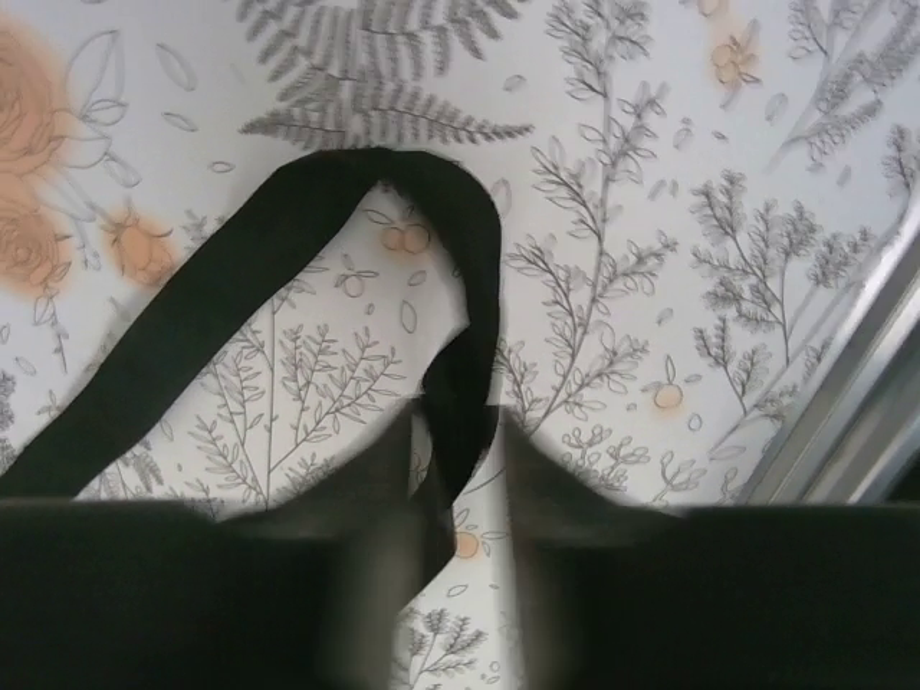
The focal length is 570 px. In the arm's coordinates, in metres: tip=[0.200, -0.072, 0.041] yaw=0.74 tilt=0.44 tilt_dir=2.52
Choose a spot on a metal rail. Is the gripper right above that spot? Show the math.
Metal rail: pixel (847, 403)
Going straight down, the gripper lands at: (467, 364)
Gap right in the image ≈ 0.121 m
Gap up in the image ≈ -0.013 m
Image right, in the arm's axes = (cos(yaw), sin(yaw)) = (cos(0.74), sin(0.74)) = (0.738, 0.674)
Image up, in the arm's axes = (-sin(yaw), cos(yaw)) = (-0.674, 0.738)
Move = gap right × image right + gap up × image up = 0.121 × (0.738, 0.674) + (-0.013) × (-0.674, 0.738) = (0.098, 0.072) m
Target = tip + move = (0.200, -0.072) + (0.098, 0.072) = (0.298, 0.000) m
Length of the move = √(0.098² + 0.072²) = 0.122 m
Lined up (within 0.02 m)? 0.122 ≥ 0.02, so no
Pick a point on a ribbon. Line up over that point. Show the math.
Ribbon: pixel (214, 315)
Going straight down, the gripper lands at: (467, 364)
Gap right in the image ≈ -0.078 m
Gap up in the image ≈ 0.013 m
Image right, in the arm's axes = (cos(yaw), sin(yaw)) = (cos(0.74), sin(0.74)) = (0.738, 0.674)
Image up, in the arm's axes = (-sin(yaw), cos(yaw)) = (-0.674, 0.738)
Move = gap right × image right + gap up × image up = -0.078 × (0.738, 0.674) + 0.013 × (-0.674, 0.738) = (-0.066, -0.043) m
Target = tip + move = (0.200, -0.072) + (-0.066, -0.043) = (0.134, -0.115) m
Length of the move = √((-0.066)² + (-0.043)²) = 0.079 m
Lined up before moving (within 0.02 m)? 0.079 ≥ 0.02, so no
